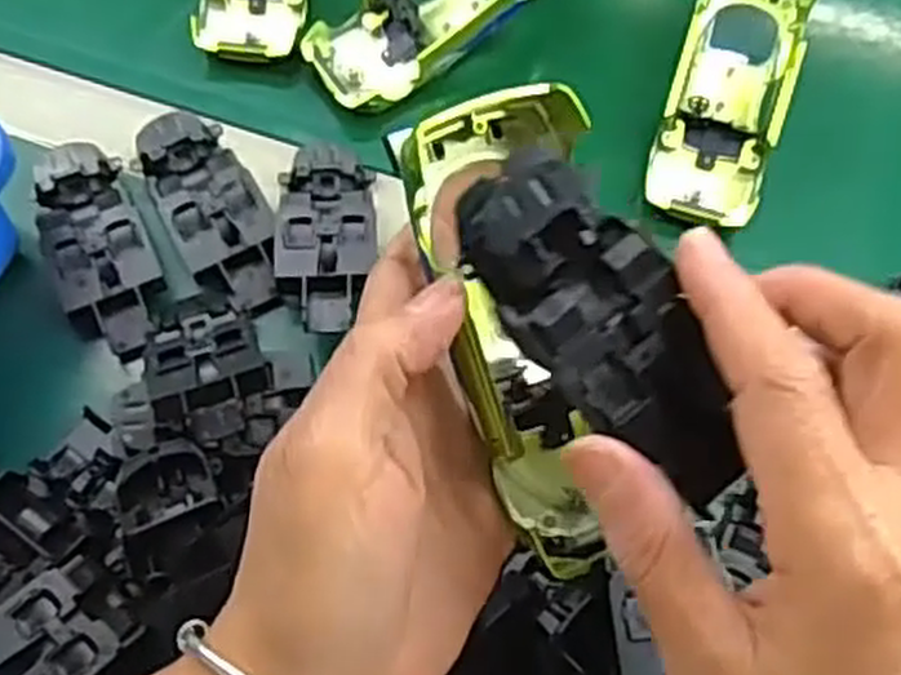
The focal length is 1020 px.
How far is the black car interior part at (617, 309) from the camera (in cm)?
25.0
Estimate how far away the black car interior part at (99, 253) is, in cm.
44.5
